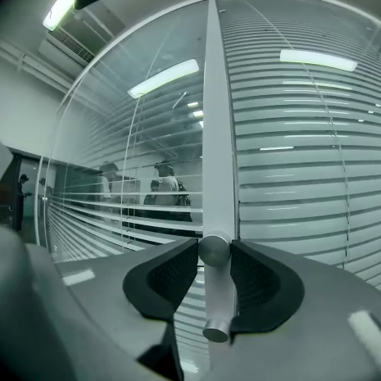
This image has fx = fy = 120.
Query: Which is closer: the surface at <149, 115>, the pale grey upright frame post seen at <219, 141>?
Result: pale grey upright frame post seen at <219, 141>
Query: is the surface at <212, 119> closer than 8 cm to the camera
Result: nope
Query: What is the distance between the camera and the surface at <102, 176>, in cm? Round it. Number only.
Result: 27
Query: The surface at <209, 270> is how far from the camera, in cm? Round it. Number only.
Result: 11
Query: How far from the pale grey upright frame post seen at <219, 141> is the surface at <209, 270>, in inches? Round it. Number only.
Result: 5
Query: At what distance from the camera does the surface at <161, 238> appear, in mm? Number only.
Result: 179
